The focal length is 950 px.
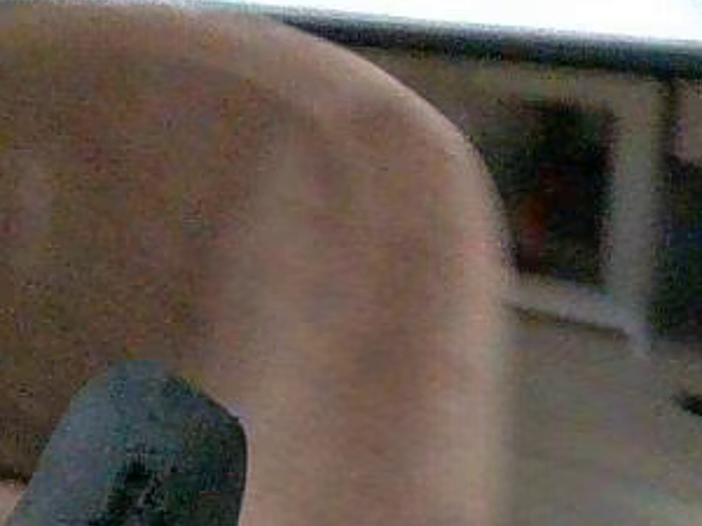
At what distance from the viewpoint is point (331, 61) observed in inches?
26.00

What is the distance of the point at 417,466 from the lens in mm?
416

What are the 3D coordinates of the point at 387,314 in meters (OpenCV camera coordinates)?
(0.018, 0.027, 0.476)

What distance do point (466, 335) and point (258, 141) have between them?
0.244m

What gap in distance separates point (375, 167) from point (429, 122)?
2.14 inches

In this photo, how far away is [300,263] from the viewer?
1.825 feet

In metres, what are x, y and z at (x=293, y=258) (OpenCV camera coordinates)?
(-0.034, -0.001, 0.564)

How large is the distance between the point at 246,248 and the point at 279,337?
9.8 cm

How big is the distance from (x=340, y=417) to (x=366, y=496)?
4.6 centimetres

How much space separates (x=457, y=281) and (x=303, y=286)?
0.100 m

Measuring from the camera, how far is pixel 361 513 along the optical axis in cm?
41.3

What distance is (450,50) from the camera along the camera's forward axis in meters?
0.719

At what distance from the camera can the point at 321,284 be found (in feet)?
1.724

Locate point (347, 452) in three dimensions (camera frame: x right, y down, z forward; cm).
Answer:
(-0.2, 8.9, 43.3)

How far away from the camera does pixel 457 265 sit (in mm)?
491

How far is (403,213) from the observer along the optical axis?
20.83 inches

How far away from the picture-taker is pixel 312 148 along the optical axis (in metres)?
0.605
